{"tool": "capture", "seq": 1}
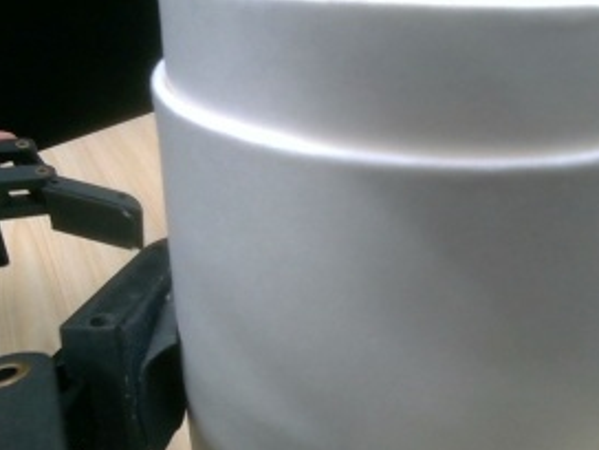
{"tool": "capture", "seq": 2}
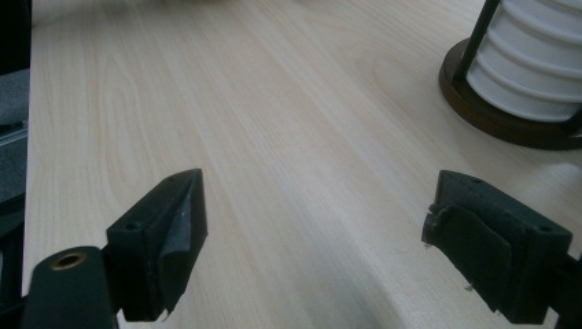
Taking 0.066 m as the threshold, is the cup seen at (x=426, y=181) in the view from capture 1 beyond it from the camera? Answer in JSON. {"result": false}
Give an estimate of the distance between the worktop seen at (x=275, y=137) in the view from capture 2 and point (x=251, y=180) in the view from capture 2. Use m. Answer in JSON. {"result_m": 0.035}
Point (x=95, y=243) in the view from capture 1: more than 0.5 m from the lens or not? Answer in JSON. {"result": false}
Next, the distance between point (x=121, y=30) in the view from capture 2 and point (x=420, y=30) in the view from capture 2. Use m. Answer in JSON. {"result_m": 0.276}
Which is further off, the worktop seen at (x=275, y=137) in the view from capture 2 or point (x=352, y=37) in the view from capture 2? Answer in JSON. {"result": "point (x=352, y=37) in the view from capture 2"}
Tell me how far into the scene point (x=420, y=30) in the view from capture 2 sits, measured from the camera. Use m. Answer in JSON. {"result_m": 0.255}
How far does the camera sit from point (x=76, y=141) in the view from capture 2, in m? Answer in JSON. {"result_m": 0.202}
